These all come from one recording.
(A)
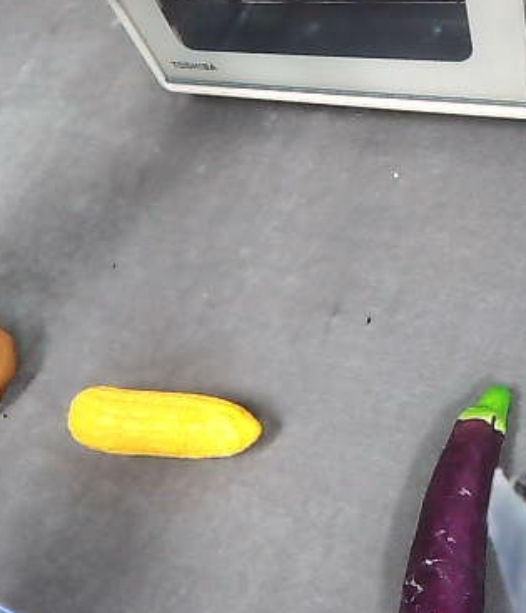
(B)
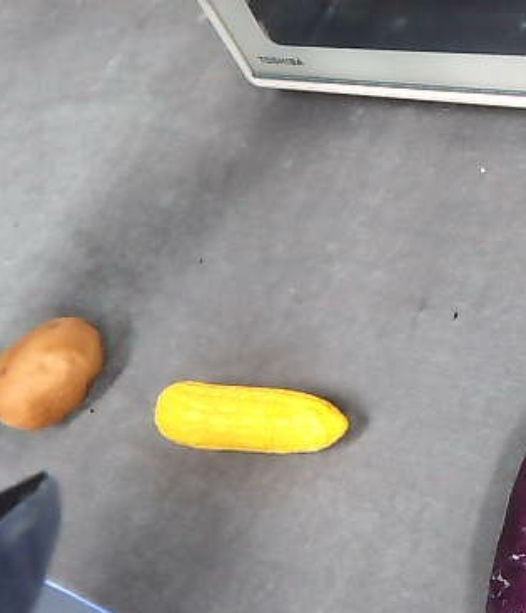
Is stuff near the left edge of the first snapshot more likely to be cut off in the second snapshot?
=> no
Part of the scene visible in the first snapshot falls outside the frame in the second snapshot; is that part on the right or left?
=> right
